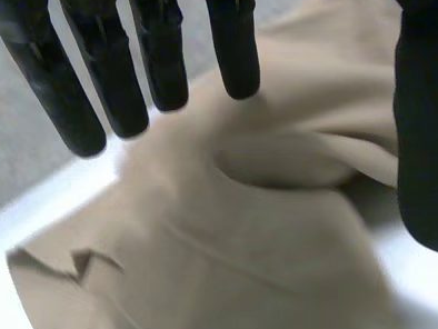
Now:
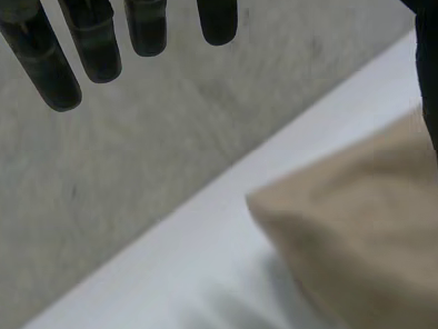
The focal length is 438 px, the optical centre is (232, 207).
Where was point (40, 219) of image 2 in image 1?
out of view
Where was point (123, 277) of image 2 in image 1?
[21, 216]
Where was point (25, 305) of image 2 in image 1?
out of view
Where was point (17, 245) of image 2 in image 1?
out of view
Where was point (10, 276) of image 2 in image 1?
out of view
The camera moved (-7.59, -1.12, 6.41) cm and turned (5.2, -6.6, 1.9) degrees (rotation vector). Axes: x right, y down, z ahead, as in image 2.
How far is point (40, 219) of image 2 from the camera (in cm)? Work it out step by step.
In image 1: out of view, so can't triangulate
Depth by eye ≈ 55.3 cm
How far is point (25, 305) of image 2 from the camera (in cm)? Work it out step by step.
In image 1: out of view, so can't triangulate
Depth by eye ≈ 55.6 cm
